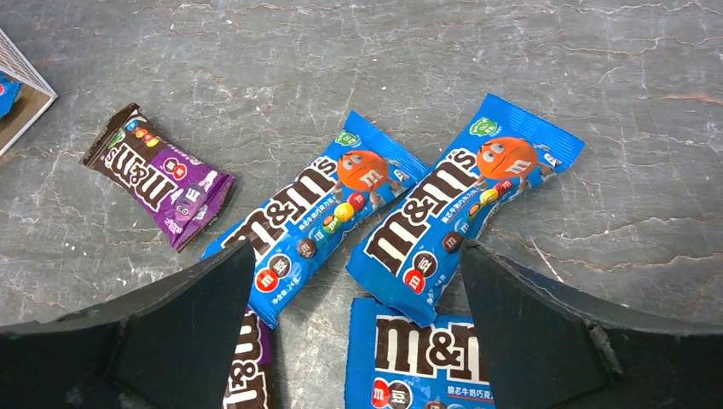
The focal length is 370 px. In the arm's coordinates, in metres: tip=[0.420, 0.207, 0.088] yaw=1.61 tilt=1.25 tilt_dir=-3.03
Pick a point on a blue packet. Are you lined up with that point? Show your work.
Blue packet: at (511, 151)
Spot straight below the gripper: (379, 271)
Gap right in the picture ≈ 0.077 m
Gap up in the picture ≈ 0.063 m
Picture right, in the arm's axes = (cos(yaw), sin(yaw)) = (cos(1.61), sin(1.61)) = (-0.039, 0.999)
Picture up, in the arm's axes = (-sin(yaw), cos(yaw)) = (-0.999, -0.039)
Move = gap right × picture right + gap up × picture up = 0.077 × (-0.039, 0.999) + 0.063 × (-0.999, -0.039) = (-0.066, 0.074) m
Target = tip + move = (0.420, 0.207) + (-0.066, 0.074) = (0.354, 0.281) m
Distance to move = √((-0.066)² + 0.074²) = 0.099 m
Lined up (within 0.02 m)? 0.099 ≥ 0.02, so no
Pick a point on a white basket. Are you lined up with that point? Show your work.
White basket: at (36, 98)
Spot straight below the gripper: (379, 271)
Gap right in the picture ≈ -0.304 m
Gap up in the picture ≈ 0.165 m
Picture right, in the arm's axes = (cos(yaw), sin(yaw)) = (cos(1.61), sin(1.61)) = (-0.039, 0.999)
Picture up, in the arm's axes = (-sin(yaw), cos(yaw)) = (-0.999, -0.039)
Move = gap right × picture right + gap up × picture up = -0.304 × (-0.039, 0.999) + 0.165 × (-0.999, -0.039) = (-0.153, -0.310) m
Target = tip + move = (0.420, 0.207) + (-0.153, -0.310) = (0.267, -0.103) m
Distance to move = √((-0.153)² + (-0.310)²) = 0.346 m
Lined up (within 0.02 m)? 0.346 ≥ 0.02, so no
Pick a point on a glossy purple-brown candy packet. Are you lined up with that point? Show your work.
Glossy purple-brown candy packet: at (176, 187)
Spot straight below the gripper: (379, 271)
Gap right in the picture ≈ -0.139 m
Gap up in the picture ≈ 0.062 m
Picture right, in the arm's axes = (cos(yaw), sin(yaw)) = (cos(1.61), sin(1.61)) = (-0.039, 0.999)
Picture up, in the arm's axes = (-sin(yaw), cos(yaw)) = (-0.999, -0.039)
Move = gap right × picture right + gap up × picture up = -0.139 × (-0.039, 0.999) + 0.062 × (-0.999, -0.039) = (-0.057, -0.141) m
Target = tip + move = (0.420, 0.207) + (-0.057, -0.141) = (0.363, 0.066) m
Distance to move = √((-0.057)² + (-0.141)²) = 0.152 m
Lined up (within 0.02 m)? 0.152 ≥ 0.02, so no
